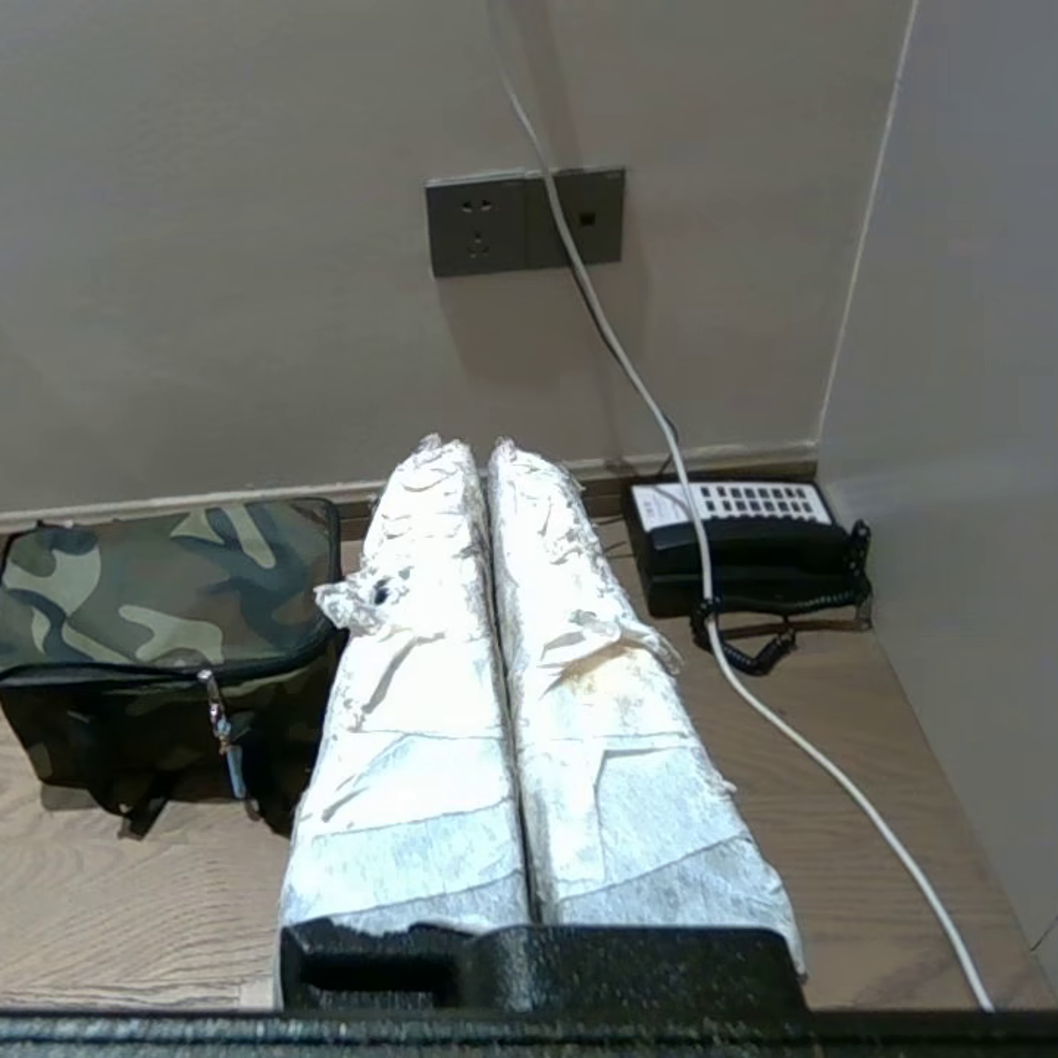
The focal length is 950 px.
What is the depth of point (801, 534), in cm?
92.2
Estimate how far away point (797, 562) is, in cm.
92.2
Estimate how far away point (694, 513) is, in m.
0.96
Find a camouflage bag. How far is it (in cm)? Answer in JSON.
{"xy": [156, 644], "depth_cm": 78.5}
